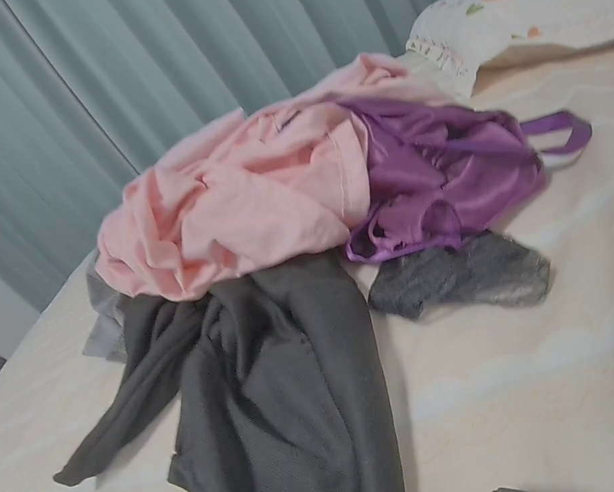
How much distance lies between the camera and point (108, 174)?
1.613 meters

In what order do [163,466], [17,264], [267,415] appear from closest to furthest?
[267,415] → [163,466] → [17,264]

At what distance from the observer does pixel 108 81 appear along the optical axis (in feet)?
4.473

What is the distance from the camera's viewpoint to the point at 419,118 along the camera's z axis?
0.255 meters

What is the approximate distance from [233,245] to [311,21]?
127.8 centimetres

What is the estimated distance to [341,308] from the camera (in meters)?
0.169

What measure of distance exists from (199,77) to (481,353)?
58.90 inches

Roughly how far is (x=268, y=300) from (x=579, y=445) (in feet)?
0.558

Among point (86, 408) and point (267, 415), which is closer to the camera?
point (267, 415)

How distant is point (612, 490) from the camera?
6.5 centimetres

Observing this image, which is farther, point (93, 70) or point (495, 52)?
point (93, 70)

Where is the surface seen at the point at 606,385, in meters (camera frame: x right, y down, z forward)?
(0.107, 0.044, 0.092)

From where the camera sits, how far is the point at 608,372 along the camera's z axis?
0.095 m

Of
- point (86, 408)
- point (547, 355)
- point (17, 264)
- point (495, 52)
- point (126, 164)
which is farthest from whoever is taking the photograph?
point (17, 264)

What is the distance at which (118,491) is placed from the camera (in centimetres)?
17.9

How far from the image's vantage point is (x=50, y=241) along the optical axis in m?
1.896

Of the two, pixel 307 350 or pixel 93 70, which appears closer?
pixel 307 350

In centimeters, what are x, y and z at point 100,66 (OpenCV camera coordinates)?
(-86.3, -79.2, 132.9)

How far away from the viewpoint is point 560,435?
88 mm

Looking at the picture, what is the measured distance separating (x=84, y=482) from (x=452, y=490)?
276 millimetres

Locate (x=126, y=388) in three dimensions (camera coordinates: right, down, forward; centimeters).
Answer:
(-13.7, 10.0, 22.9)

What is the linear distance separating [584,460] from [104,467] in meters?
0.286

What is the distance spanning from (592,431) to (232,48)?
4.899 ft
